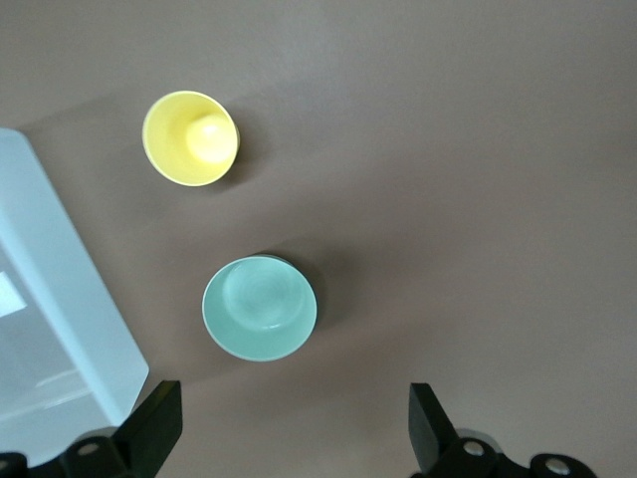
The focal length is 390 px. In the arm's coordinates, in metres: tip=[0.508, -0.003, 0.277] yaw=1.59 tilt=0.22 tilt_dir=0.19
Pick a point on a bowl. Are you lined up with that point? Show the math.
Bowl: at (189, 131)
Going straight down, the gripper lands at: (302, 225)
Offset right in the image: about -0.108 m
Offset up in the image: about 0.102 m
Image right, in the arm's axes = (cos(yaw), sin(yaw)) = (cos(1.59), sin(1.59)) = (-0.019, 1.000)
Image up, in the arm's axes = (-sin(yaw), cos(yaw)) = (-1.000, -0.019)
Move = offset right * image right + offset up * image up = -0.108 * (-0.019, 1.000) + 0.102 * (-1.000, -0.019) = (-0.100, -0.110) m
Target = tip + move = (0.508, -0.003) + (-0.100, -0.110) = (0.408, -0.113) m
Distance to move = sqrt((-0.100)^2 + (-0.110)^2) = 0.149 m
Lined up (within 0.02 m)? 0.149 >= 0.02, so no
